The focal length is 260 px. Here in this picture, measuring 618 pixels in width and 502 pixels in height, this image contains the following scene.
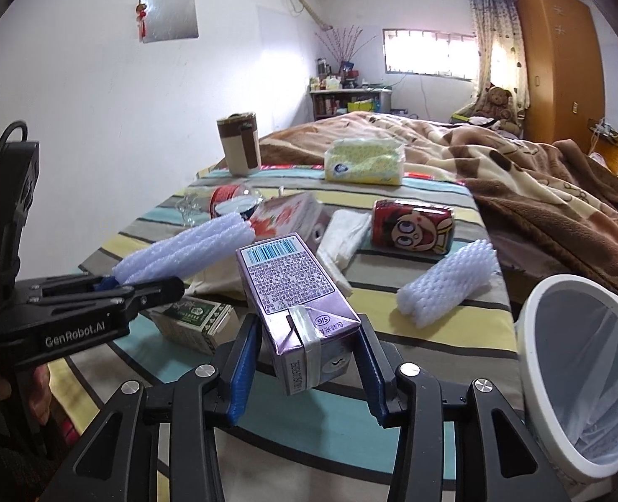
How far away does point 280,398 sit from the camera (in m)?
0.145

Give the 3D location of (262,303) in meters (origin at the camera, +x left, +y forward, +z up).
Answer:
(0.019, 0.107, -0.022)

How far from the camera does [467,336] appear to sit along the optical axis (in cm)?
16.5

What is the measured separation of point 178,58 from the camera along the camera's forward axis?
0.984 meters

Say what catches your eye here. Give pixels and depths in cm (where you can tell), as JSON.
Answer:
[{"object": "red cartoon can", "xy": [412, 227], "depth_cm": 23.2}, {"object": "brown blanket", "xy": [539, 190]}, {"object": "purple drink carton", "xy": [297, 298], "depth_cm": 10.8}, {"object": "green-white box", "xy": [192, 319], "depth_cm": 16.5}, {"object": "white-rimmed trash bin", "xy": [581, 382]}]

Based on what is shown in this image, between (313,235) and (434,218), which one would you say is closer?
(313,235)

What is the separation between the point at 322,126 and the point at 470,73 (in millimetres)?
2021

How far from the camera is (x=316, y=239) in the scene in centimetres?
20.8

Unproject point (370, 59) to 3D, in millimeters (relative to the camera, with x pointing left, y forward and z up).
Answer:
(-645, 2050, 1969)

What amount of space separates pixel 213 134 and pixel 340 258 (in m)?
1.501

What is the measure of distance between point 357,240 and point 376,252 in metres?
0.025

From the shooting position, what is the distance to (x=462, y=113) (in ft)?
5.926

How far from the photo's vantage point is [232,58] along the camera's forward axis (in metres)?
1.296

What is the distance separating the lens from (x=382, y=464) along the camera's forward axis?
0.102m

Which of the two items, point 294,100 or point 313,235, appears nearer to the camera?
point 313,235

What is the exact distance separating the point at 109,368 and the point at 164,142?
1320mm

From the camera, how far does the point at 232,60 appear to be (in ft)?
4.261
